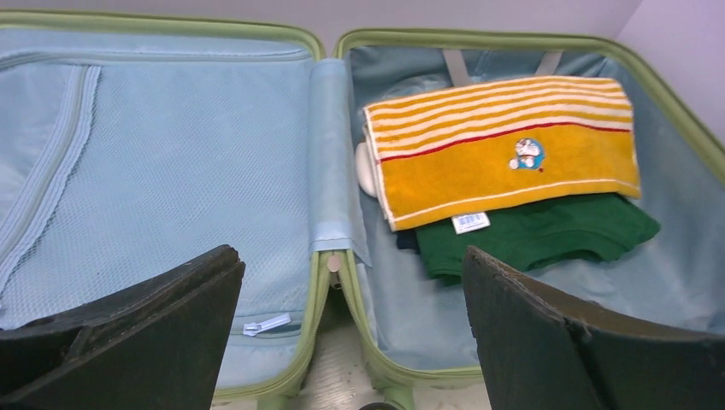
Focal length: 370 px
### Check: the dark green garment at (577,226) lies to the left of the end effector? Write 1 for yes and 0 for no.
0

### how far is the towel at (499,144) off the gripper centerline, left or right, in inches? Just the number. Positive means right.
6

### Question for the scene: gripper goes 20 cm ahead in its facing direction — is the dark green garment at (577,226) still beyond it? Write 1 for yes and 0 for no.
0

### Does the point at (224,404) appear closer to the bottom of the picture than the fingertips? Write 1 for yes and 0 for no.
1

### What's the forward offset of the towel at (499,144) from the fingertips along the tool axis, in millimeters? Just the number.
246

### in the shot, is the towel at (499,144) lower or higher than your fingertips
higher

